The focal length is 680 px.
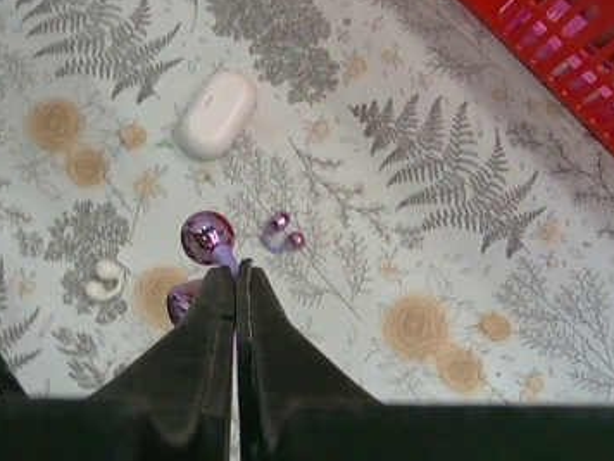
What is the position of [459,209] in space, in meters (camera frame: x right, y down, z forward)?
(0.109, -0.015, 0.498)

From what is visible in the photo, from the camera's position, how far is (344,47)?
0.512 meters

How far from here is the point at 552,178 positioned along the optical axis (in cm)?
51.4

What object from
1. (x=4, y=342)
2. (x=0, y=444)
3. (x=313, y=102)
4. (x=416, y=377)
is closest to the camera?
(x=0, y=444)

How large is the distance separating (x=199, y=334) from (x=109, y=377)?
36.1cm

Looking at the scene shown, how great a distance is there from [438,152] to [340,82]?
0.089 metres

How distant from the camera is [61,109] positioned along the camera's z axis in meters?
0.471

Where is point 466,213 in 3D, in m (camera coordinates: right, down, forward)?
(0.113, -0.013, 0.499)

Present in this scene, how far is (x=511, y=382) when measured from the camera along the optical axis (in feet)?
1.568

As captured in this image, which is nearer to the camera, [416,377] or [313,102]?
[416,377]

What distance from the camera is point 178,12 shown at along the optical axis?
499mm

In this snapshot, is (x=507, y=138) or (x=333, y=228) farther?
(x=507, y=138)

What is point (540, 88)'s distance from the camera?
0.528m

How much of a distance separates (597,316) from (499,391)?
90 mm

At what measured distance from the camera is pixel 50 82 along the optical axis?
474 millimetres

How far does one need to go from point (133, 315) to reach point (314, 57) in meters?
0.230

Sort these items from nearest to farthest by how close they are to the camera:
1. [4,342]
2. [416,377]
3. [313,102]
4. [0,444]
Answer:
[0,444]
[4,342]
[416,377]
[313,102]

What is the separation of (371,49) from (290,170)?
0.116 m

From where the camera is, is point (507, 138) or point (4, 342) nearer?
point (4, 342)

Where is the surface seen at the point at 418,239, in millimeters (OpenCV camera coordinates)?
(78, 5, 489)

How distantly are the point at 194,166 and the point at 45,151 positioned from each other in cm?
10.6

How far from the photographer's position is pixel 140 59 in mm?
487

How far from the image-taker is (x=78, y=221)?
457mm
